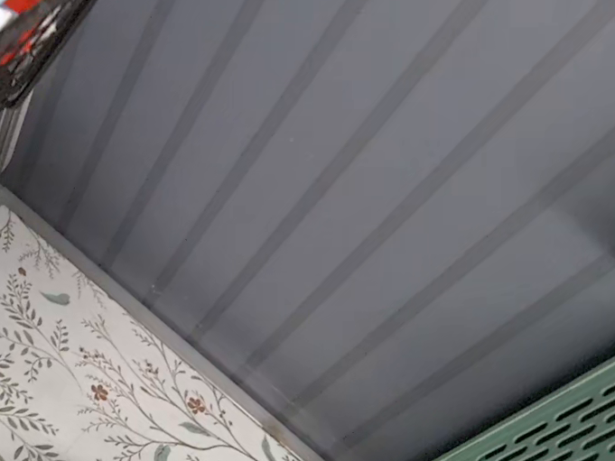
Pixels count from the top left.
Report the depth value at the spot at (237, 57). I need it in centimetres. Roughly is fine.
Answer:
Its depth is about 47cm.
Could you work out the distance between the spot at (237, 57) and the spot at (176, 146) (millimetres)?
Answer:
~84mm
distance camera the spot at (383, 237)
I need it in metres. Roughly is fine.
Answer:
The depth is 0.50m.
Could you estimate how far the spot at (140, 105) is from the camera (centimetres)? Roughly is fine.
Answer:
It's about 50cm away.
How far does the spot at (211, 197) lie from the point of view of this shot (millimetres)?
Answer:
The depth is 521mm.
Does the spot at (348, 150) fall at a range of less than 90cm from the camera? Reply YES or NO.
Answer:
YES
